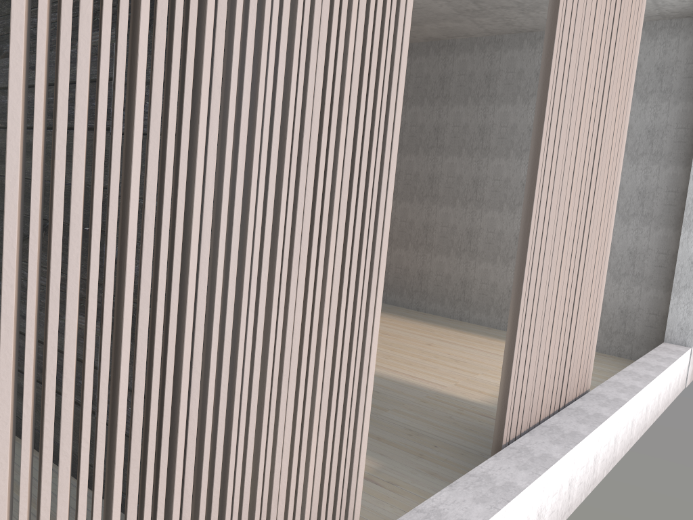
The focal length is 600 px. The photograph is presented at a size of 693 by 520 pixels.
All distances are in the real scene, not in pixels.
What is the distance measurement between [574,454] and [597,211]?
3.70 feet

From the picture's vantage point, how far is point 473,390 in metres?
3.78

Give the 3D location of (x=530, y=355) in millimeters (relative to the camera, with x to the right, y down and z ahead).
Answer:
(732, 382, 2392)

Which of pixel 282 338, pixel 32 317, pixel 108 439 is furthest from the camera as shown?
pixel 282 338

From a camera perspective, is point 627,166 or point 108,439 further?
point 627,166

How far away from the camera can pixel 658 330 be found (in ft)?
16.0

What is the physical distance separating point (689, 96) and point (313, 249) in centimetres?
458

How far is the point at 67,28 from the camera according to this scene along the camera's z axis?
2.66 ft

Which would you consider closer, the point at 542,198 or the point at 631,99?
the point at 542,198

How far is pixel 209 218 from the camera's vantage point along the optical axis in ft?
3.42

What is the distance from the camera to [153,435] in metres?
1.02

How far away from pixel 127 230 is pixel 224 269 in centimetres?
25

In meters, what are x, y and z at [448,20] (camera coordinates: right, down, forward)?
(0.91, -2.14, 5.37)

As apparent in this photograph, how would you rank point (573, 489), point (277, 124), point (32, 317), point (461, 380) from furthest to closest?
1. point (461, 380)
2. point (573, 489)
3. point (277, 124)
4. point (32, 317)

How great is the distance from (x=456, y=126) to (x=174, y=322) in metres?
5.33

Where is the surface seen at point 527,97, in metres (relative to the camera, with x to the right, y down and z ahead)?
(1.66, -1.49, 5.51)

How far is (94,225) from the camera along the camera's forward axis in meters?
0.88

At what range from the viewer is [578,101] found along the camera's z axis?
7.94 ft

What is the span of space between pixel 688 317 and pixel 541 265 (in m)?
2.80

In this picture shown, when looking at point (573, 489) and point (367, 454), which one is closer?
point (573, 489)

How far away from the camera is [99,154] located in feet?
2.86

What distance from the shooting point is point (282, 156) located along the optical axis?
46.5 inches

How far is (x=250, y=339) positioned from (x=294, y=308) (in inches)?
4.9
